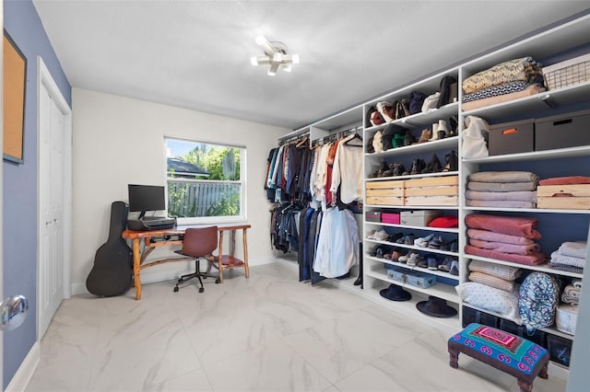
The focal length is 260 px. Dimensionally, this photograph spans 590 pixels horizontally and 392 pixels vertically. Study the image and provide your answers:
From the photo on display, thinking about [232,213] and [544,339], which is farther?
[232,213]

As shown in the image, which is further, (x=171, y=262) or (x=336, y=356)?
(x=171, y=262)

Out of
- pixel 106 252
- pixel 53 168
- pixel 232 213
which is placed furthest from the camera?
pixel 232 213

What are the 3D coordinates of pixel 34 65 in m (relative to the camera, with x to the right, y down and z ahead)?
(-1.76, -0.88, 1.77)

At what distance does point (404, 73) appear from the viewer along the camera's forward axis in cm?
263

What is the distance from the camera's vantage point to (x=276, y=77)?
2.77 metres

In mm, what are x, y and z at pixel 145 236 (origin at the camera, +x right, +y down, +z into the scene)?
(-1616, 433, 2814)

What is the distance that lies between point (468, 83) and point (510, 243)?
1.28 m

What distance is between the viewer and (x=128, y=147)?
10.8 ft

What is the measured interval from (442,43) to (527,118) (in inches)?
35.8

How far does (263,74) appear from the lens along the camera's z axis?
2.68m

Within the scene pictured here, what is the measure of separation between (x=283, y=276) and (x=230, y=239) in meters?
0.99

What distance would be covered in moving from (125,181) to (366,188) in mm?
2942

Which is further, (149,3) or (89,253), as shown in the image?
(89,253)

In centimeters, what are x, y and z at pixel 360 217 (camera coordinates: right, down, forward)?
(87, 29, 345)

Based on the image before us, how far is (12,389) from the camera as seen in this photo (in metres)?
1.42

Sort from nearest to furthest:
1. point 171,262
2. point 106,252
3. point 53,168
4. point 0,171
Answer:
point 0,171 < point 53,168 < point 106,252 < point 171,262

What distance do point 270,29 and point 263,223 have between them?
297cm

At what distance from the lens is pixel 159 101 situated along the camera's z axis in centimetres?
342

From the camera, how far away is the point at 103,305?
267 centimetres

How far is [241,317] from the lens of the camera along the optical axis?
2.41m

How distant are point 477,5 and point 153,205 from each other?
11.7 ft

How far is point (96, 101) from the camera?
311cm
